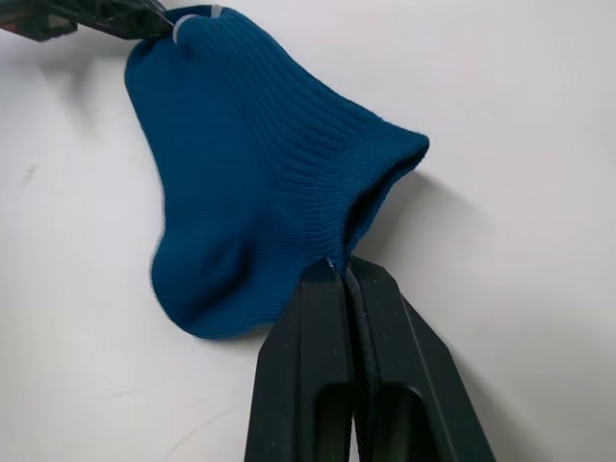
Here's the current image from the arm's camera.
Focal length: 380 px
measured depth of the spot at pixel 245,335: 11.6 centimetres
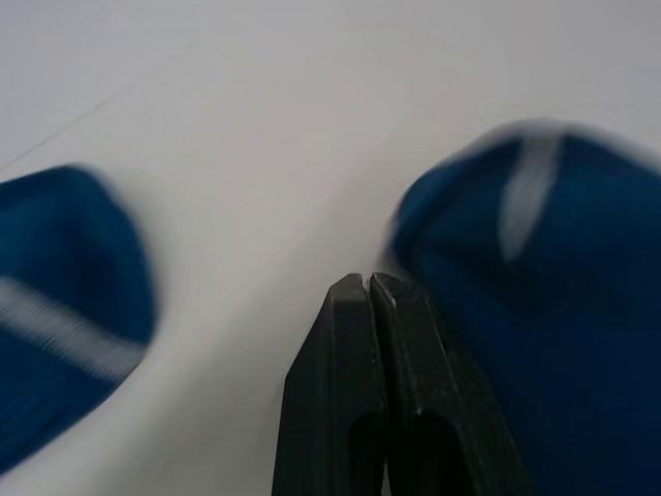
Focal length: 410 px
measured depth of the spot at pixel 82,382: 9.2 centimetres
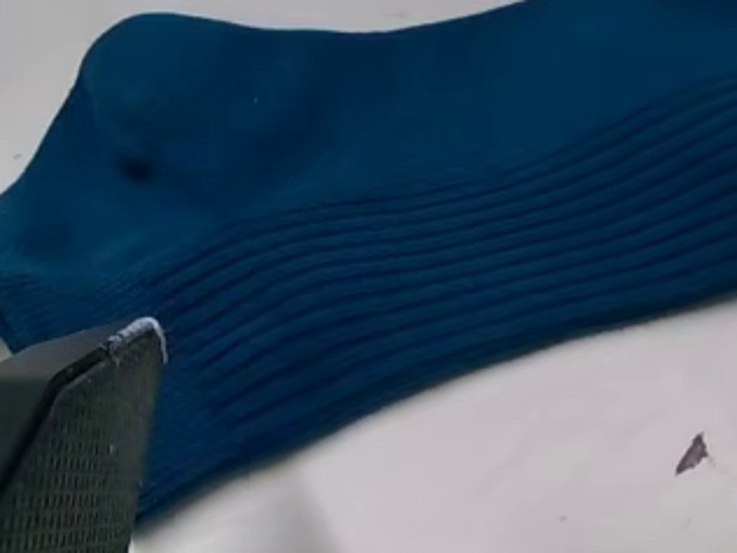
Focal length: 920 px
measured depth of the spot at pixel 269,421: 14.3 centimetres
